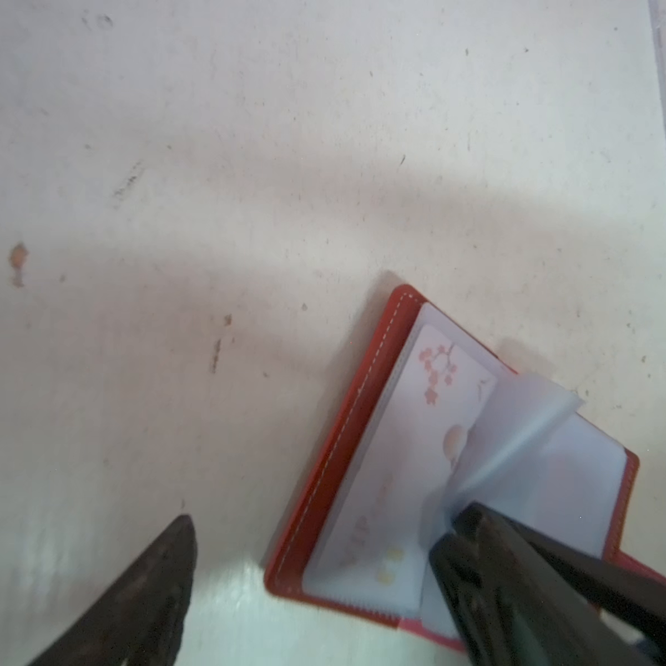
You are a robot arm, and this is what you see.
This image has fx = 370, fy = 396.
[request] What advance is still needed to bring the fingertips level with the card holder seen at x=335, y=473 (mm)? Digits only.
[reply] 29
